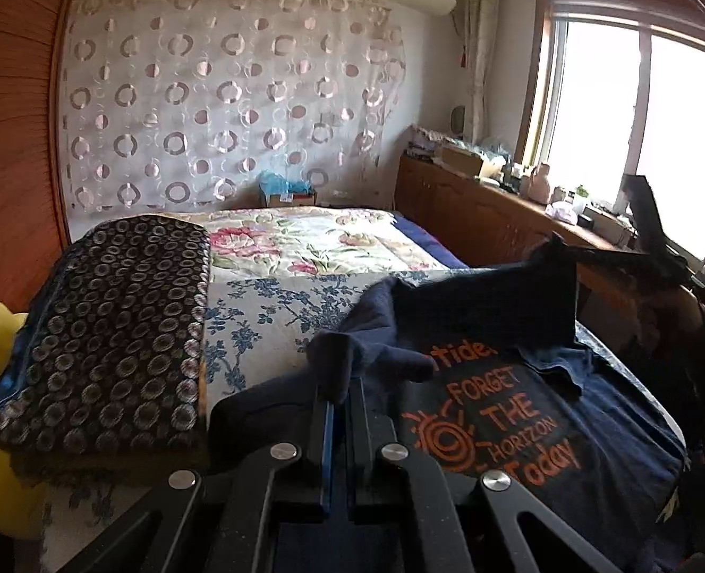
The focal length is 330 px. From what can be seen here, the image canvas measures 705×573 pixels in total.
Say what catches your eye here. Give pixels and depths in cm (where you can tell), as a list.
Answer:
- bed [294,247]: 103.2 cm
- dark ring-patterned cushion [109,333]

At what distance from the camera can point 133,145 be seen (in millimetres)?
1416

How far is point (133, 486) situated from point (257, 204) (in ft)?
6.284

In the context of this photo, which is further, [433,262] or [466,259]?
[466,259]

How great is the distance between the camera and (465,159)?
1.666 metres

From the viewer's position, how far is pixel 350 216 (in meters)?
1.397

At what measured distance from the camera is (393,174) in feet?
7.157

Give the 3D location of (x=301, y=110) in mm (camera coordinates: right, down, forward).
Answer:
(-289, -1045, 1730)

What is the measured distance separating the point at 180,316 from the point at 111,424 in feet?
0.329

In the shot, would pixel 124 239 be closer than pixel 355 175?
Yes

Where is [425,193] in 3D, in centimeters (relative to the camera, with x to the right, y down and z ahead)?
(45.6, -58.6, 197.2)

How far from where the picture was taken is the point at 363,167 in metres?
2.053

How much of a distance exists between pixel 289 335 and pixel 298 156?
179.0cm

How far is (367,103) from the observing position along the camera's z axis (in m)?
1.838

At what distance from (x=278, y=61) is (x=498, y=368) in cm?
190.5

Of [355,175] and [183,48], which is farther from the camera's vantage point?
[355,175]

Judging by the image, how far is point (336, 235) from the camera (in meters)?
1.173

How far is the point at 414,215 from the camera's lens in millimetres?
2098
